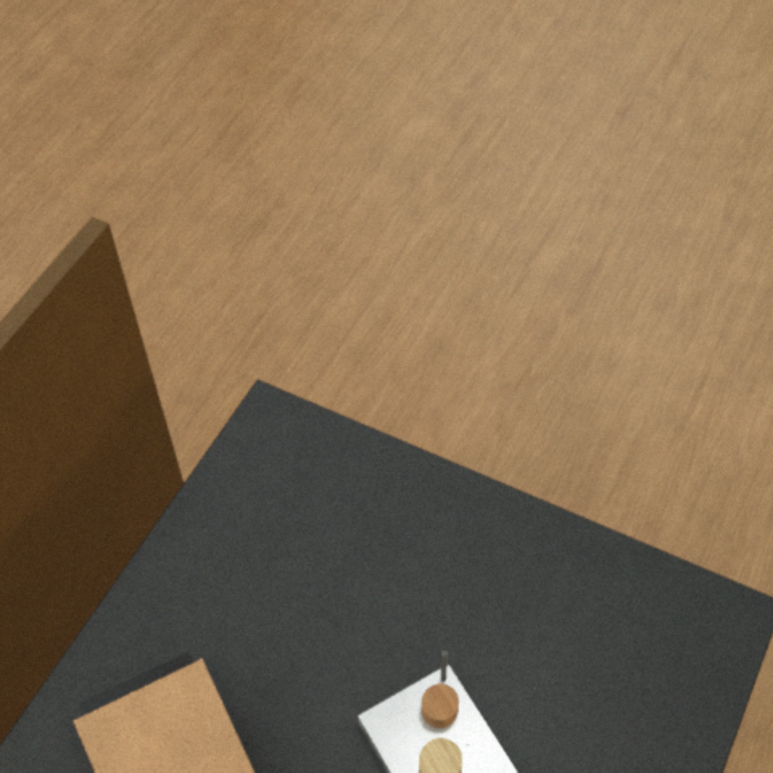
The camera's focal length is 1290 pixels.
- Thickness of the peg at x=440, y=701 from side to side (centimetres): 3.4 centimeters
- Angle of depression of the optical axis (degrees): 56°
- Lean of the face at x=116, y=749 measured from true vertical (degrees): 74°
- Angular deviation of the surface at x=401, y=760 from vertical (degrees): 90°
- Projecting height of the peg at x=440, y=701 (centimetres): 2.0 centimeters
